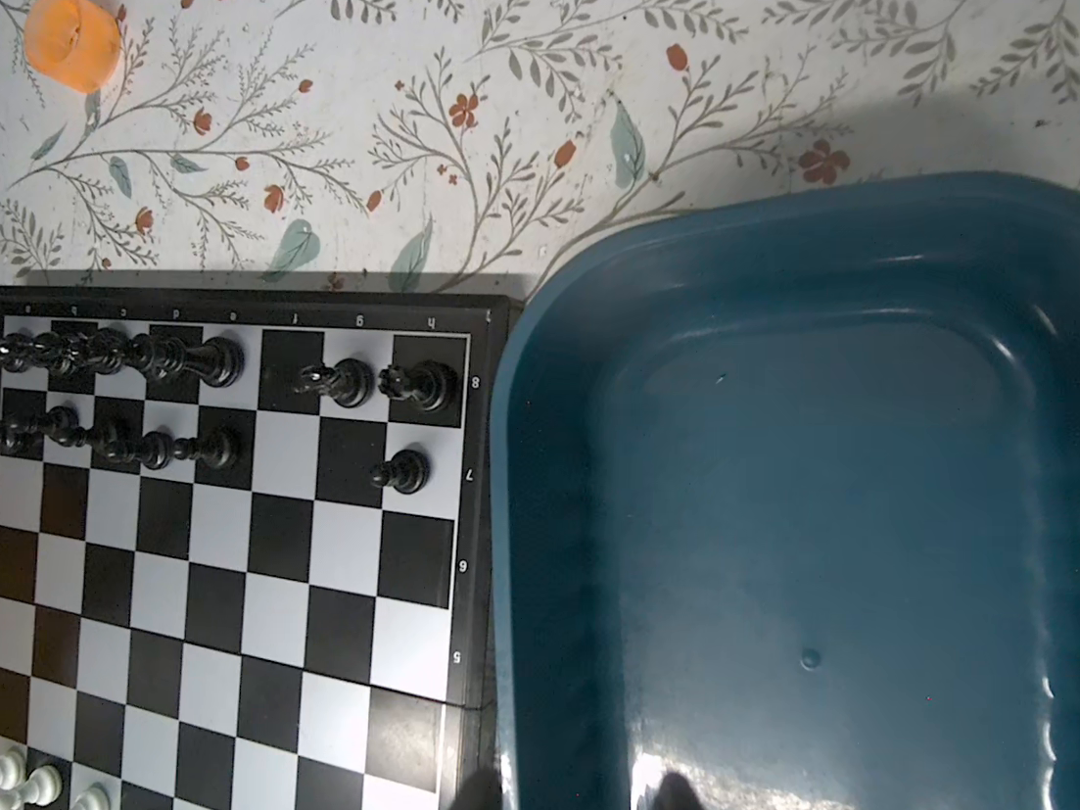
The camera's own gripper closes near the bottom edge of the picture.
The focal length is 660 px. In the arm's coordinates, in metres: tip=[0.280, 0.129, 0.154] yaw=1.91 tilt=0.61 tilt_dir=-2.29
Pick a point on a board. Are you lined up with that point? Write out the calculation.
Board: pixel (235, 655)
Going straight down, the gripper lands at: (703, 610)
Gap right in the picture ≈ -0.193 m
Gap up in the picture ≈ -0.026 m
Picture right, in the arm's axes = (cos(yaw), sin(yaw)) = (cos(1.91), sin(1.91)) = (-0.333, 0.943)
Picture up, in the arm's axes = (-sin(yaw), cos(yaw)) = (-0.943, -0.333)
Move = gap right · picture right + gap up · picture up = -0.193 · (-0.333, 0.943) + (-0.026) · (-0.943, -0.333) = (0.089, -0.173) m
Target = tip + move = (0.280, 0.129) + (0.089, -0.173) = (0.369, -0.044) m
Length of the move = √(0.089² + (-0.173)²) = 0.195 m
Lined up (within 0.02 m)? 0.195 ≥ 0.02, so no
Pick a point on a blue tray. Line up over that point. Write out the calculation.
Blue tray: pixel (868, 569)
Going straight down, the gripper lands at: (703, 610)
Gap right in the picture ≈ 0.053 m
Gap up in the picture ≈ 0.015 m
Picture right, in the arm's axes = (cos(yaw), sin(yaw)) = (cos(1.91), sin(1.91)) = (-0.333, 0.943)
Picture up, in the arm's axes = (-sin(yaw), cos(yaw)) = (-0.943, -0.333)
Move = gap right · picture right + gap up · picture up = 0.053 · (-0.333, 0.943) + 0.015 · (-0.943, -0.333) = (-0.032, 0.045) m
Target = tip + move = (0.280, 0.129) + (-0.032, 0.045) = (0.248, 0.174) m
Length of the move = √((-0.032)² + 0.045²) = 0.055 m
Already lined up (within 0.02 m)? 0.055 ≥ 0.02, so no
